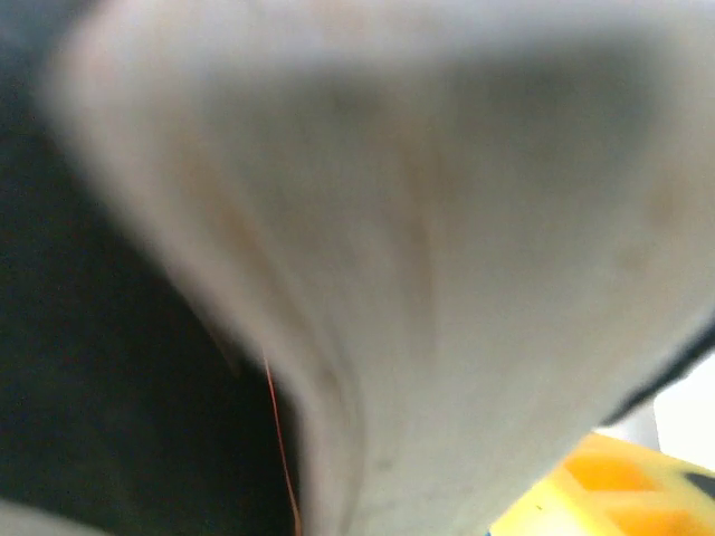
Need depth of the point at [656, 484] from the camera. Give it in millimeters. 63 millimeters.
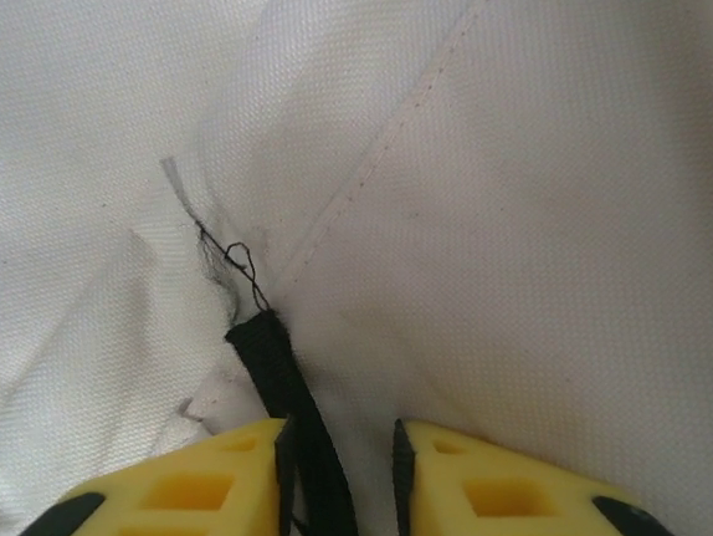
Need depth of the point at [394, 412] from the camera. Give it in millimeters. 89 millimeters.
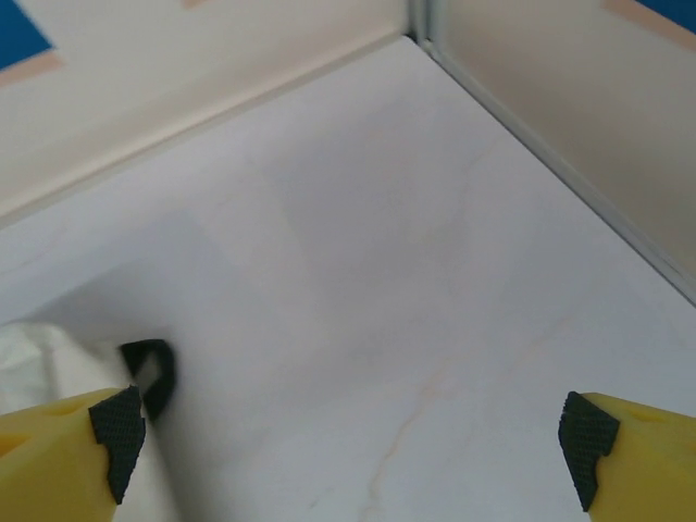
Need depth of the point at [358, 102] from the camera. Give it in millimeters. 481 millimeters.
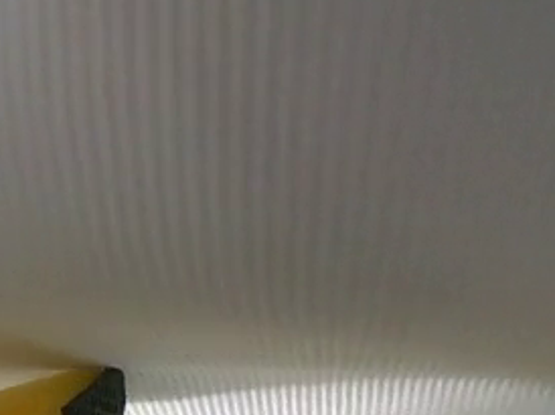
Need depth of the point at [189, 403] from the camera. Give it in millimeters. 103 millimeters.
